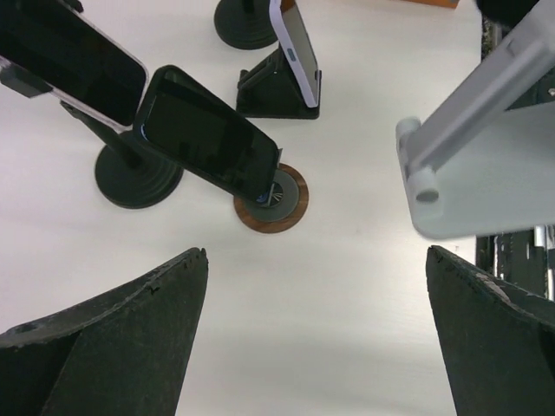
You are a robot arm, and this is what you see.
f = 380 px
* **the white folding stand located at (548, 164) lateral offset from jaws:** Right by 98 millimetres
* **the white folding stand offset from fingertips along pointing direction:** 33 millimetres
